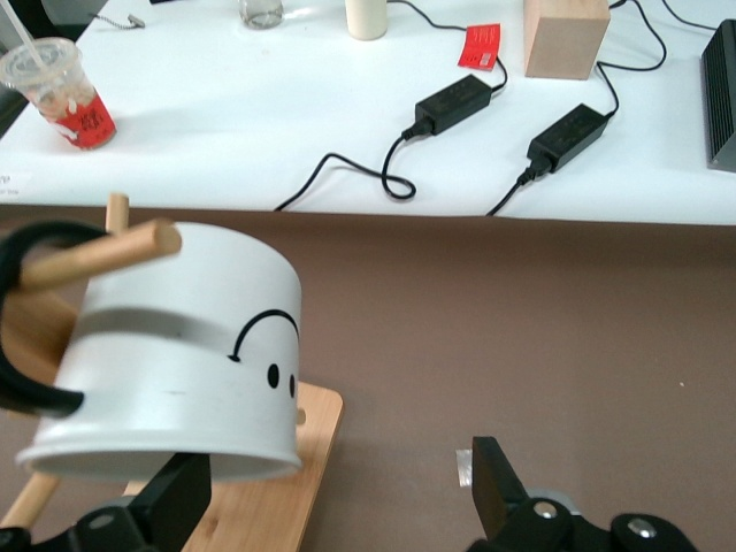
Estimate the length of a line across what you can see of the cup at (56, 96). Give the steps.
Physical size ~ 8.2 cm
Edges: (41, 114), (82, 68)
Apparent size = sqrt((82 - 41)**2 + (114 - 68)**2) = 62 px
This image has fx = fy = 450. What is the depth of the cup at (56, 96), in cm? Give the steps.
Depth = focal length * physical size / apparent size = 450 * 8.2 / 62 = 59.5 cm
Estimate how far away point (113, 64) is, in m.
0.756
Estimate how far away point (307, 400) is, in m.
0.417
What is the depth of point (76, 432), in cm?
13.2
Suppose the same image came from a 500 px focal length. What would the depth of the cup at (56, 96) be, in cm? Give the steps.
Depth = focal length * physical size / apparent size = 500 * 8.2 / 62 = 66.1 cm
